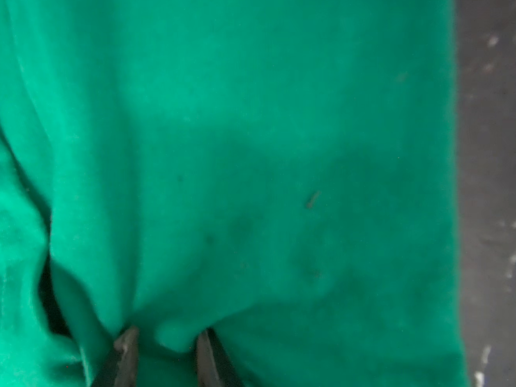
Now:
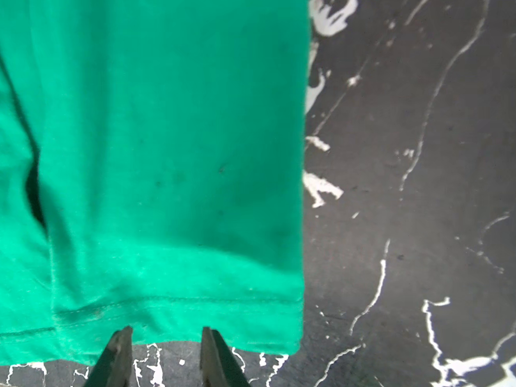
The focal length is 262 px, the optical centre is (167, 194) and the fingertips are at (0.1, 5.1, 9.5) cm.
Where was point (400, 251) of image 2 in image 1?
[507, 362]
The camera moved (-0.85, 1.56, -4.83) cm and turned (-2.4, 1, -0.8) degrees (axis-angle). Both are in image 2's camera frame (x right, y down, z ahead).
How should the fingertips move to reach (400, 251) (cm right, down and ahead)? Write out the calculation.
In image 1: (507, 362)
Lens distortion: small
Corrected for the turn = (507, 362) rotated by (2.4, -1, 0.8) degrees = (485, 348)
Disparity in y = 348 - 251 = 97 px
Pixels from centre = 348 - 194 = 154 px
Depth = (focal length * move down - pixels from centre * move ahead) / disparity = (262 * 1.56 - 154 * (-4.83)) / 97 = (408.72 - (-743.82)) / 97 = 1152.54 / 97 = 11.9 cm
Right of the camera ~ 10.6 cm
Down from the camera ~ 2.4 cm
Offset = (right, down, depth) - fingertips = (10.6, 2.4, 11.9) - (0.1, 5.1, 9.5) = (10.5, -2.7, 2.4) cm
Is that point where the fingertips would close? no
